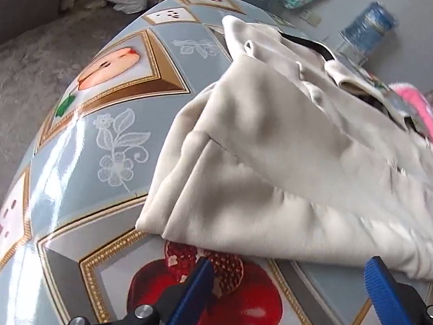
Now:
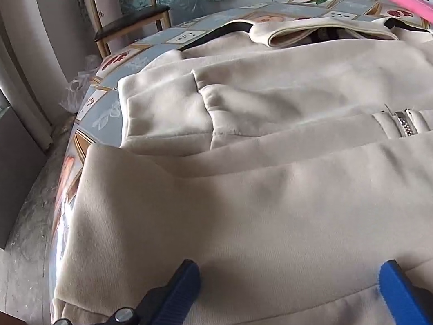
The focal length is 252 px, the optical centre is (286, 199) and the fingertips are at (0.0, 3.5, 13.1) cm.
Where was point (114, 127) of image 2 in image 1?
[199, 65]
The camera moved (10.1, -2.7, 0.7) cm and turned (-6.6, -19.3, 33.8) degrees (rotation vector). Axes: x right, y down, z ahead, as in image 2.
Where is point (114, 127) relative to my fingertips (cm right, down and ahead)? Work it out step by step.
In image 1: (199, 65)
Lens distortion: too large to triangulate
Depth ≈ 21.0 cm
Right of the camera ≈ -17.9 cm
Down from the camera ≈ -7.4 cm
Offset = (right, down, depth) - fingertips = (-17.9, -7.4, 21.0) - (0.0, 3.5, 13.1) = (-17.9, -10.9, 7.9) cm
Is that point where the fingertips would close? no
